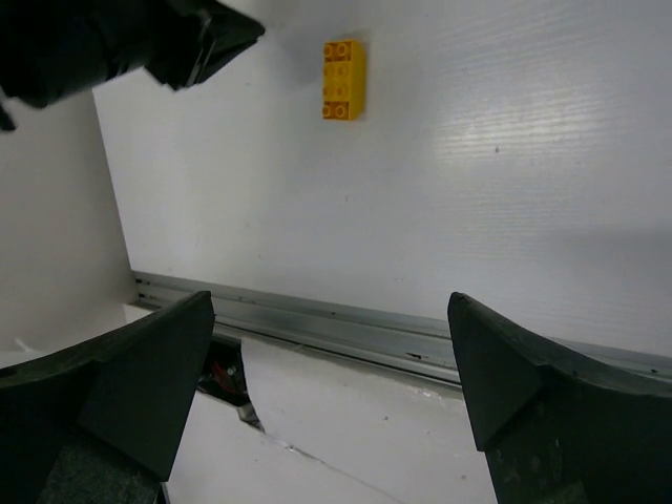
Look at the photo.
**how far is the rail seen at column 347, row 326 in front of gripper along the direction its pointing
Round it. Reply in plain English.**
Around 14 centimeters to go.

